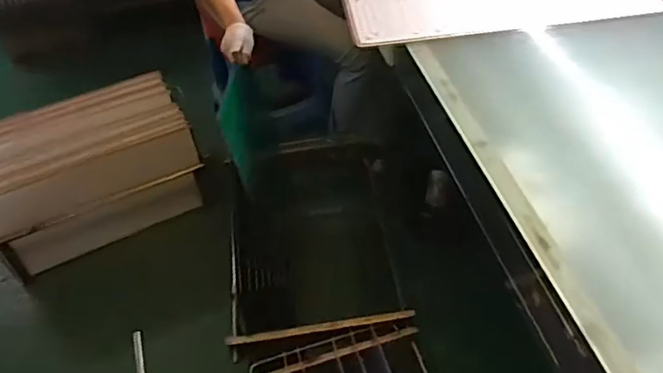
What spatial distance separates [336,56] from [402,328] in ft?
2.775

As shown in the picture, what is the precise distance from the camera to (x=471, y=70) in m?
1.081

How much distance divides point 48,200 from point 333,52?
3.113 feet

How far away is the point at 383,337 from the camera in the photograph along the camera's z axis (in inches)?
47.65

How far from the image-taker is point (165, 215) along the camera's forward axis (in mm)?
1867

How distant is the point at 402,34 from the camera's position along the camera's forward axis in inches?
43.12

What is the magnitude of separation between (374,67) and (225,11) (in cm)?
45.7

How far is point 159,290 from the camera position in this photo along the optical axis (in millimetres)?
1460

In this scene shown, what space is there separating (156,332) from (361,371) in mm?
570

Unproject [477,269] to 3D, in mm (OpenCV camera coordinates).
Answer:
(370, 209, 1435)

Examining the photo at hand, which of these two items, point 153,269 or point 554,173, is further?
point 153,269

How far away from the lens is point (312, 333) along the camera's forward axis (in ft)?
4.239

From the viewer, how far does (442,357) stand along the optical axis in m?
1.470

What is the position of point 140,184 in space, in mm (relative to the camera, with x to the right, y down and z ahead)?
(-590, -5, 1750)

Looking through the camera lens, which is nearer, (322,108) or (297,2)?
(297,2)

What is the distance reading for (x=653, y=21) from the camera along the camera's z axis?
1141 mm

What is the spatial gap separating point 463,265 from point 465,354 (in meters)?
0.219

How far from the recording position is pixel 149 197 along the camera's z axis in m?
1.792

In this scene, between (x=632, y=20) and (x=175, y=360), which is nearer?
(x=632, y=20)

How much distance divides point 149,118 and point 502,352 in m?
1.168

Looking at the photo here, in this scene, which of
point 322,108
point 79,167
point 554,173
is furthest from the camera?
point 322,108

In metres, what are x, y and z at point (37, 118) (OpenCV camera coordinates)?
(-0.889, -0.207, 1.710)

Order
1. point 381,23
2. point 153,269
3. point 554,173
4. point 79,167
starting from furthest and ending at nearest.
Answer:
1. point 79,167
2. point 153,269
3. point 381,23
4. point 554,173
